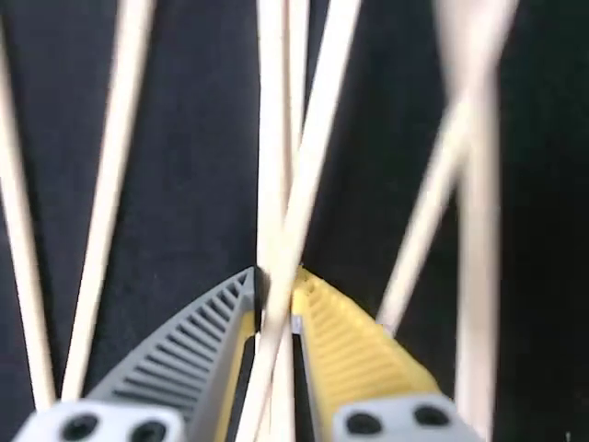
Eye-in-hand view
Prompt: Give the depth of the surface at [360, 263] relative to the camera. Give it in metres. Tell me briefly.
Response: The surface at [360, 263] has a depth from the camera of 0.130 metres.

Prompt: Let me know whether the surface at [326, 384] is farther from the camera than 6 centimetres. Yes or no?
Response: Yes.

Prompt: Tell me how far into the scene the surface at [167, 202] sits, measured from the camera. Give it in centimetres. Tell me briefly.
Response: The z-distance from the camera to the surface at [167, 202] is 13.0 centimetres.

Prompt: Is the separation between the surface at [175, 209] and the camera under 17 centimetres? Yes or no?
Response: Yes.

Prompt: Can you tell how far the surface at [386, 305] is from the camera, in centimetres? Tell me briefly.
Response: The range from the camera to the surface at [386, 305] is 13.4 centimetres.

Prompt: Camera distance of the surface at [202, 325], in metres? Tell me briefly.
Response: From where the picture was taken, the surface at [202, 325] is about 0.104 metres away.

